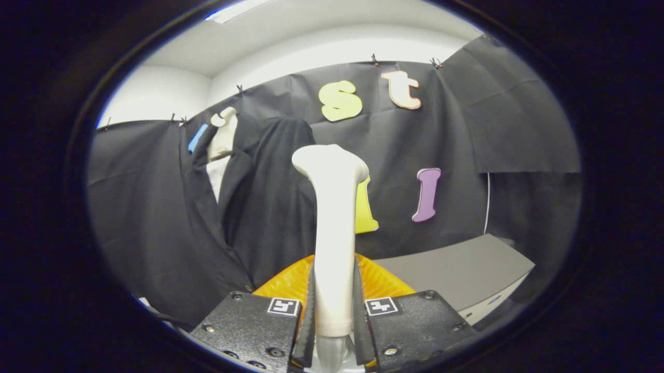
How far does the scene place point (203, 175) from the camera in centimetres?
29.2

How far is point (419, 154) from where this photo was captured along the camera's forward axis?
68.9 cm

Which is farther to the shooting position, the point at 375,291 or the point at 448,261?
the point at 448,261

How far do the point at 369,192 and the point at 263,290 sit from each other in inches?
27.40

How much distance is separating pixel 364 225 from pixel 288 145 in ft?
1.976

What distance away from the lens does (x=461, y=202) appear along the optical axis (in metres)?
0.687

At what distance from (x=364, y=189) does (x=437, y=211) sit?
409 millimetres

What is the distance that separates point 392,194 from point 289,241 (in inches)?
22.69

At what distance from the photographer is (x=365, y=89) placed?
26.65 inches

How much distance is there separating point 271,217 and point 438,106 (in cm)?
89.8

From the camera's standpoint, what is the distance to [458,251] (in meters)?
0.390

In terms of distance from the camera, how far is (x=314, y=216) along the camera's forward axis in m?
0.282

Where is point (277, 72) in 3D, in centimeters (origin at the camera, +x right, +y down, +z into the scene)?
(-37.0, -83.8, 73.9)

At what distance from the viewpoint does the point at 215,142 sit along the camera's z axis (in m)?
0.308

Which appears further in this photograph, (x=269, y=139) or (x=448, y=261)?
(x=448, y=261)

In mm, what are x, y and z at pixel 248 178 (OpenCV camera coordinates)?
(-166, -21, 284)

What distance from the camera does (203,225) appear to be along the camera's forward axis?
0.289m

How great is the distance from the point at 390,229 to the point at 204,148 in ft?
2.713

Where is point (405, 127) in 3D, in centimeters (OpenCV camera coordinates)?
(31.2, -32.1, 66.7)

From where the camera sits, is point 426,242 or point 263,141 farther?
point 426,242

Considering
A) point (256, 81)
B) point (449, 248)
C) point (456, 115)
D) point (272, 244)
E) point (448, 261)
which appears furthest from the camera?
point (256, 81)

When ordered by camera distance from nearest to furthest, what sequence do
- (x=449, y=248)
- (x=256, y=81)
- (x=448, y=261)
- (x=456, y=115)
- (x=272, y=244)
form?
(x=272, y=244) < (x=448, y=261) < (x=449, y=248) < (x=456, y=115) < (x=256, y=81)

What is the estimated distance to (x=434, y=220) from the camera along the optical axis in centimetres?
74.7
